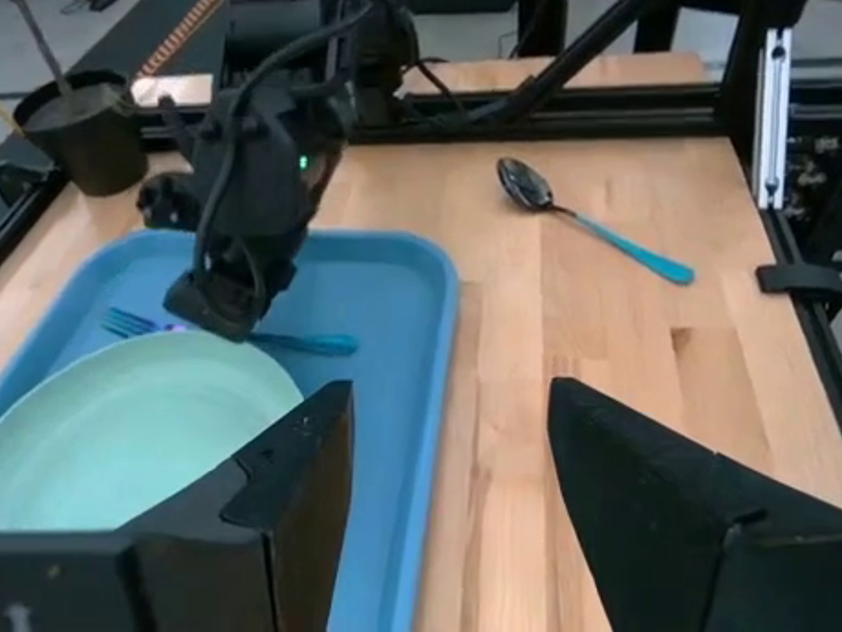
Q1. Going by the picture, should the plate near (149, 411) be shifted right or left to make it less off-centre? Format: JSON
A1. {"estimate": "right"}

Q2. From the camera's view, which side of the gripper, left or right, is the same side the handle near (670, 268) is on? Format: JSON
A2. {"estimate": "right"}

